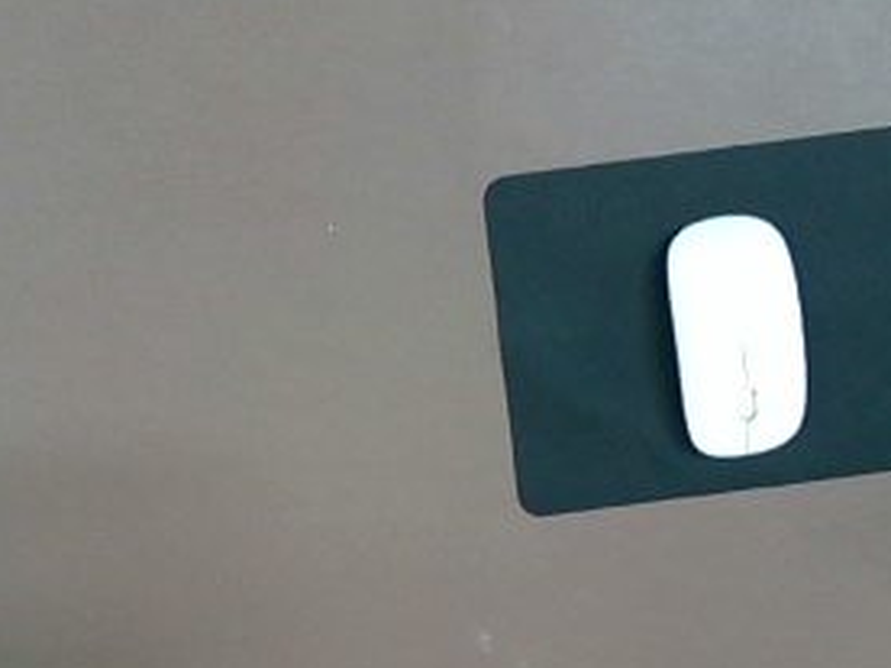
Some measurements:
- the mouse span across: 0.06 meters
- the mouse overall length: 0.11 meters
